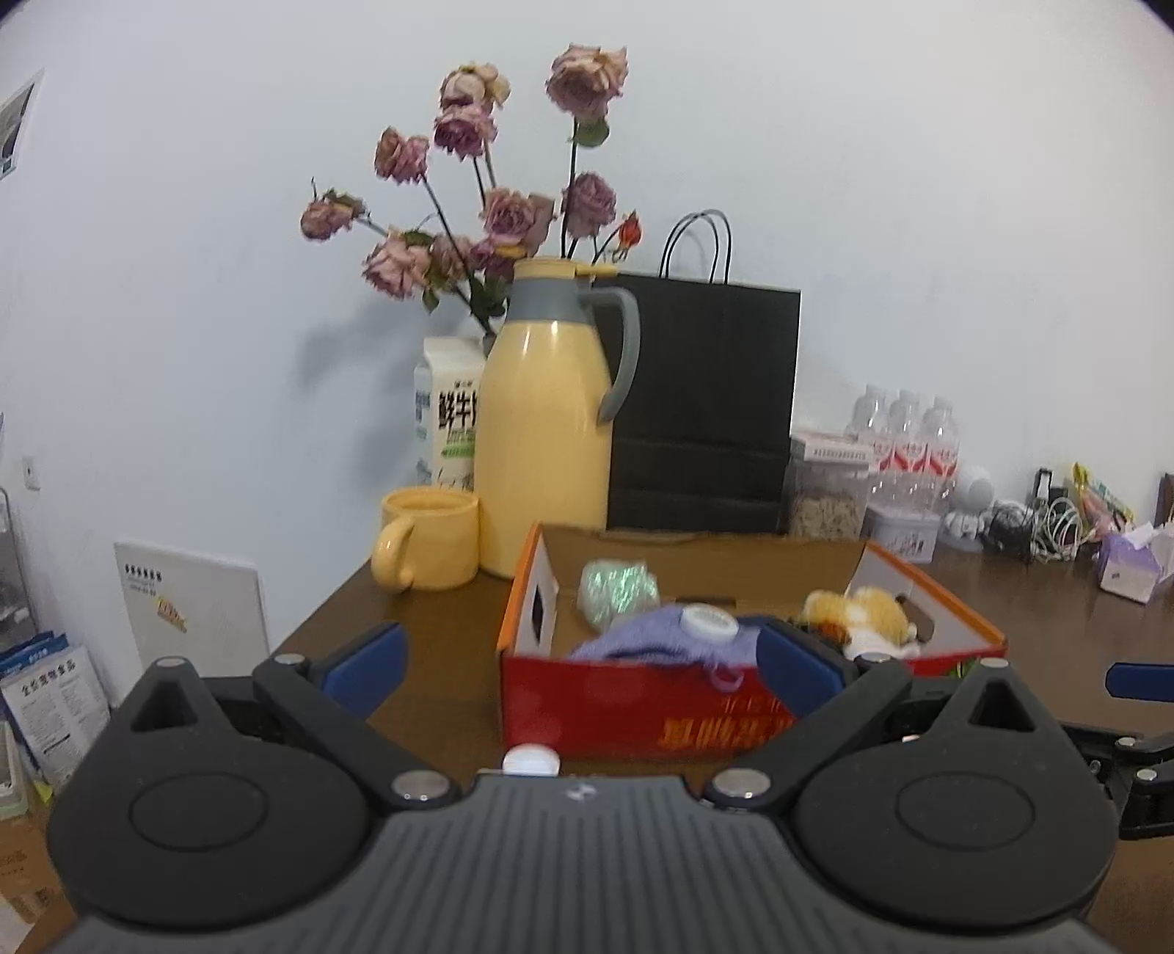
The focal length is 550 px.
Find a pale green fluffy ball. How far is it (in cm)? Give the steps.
Pixel: (617, 591)
Edge pixels: (577, 606), (649, 570)
Size in the image = √((649 - 577)² + (606 - 570)²) = 80 px
Actual size ≈ 6.4 cm
Distance from the camera = focal length × actual size / size in the image = 550 × 6.4 / 80 = 44.0 cm
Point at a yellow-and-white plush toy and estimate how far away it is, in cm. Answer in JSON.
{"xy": [863, 613], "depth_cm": 36.3}
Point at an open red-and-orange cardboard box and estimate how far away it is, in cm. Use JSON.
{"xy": [624, 705], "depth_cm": 27.2}
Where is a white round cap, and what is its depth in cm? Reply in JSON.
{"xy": [709, 624], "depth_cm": 35.4}
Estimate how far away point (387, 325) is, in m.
0.745
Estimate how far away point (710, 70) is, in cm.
63.0
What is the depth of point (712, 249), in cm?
70.1
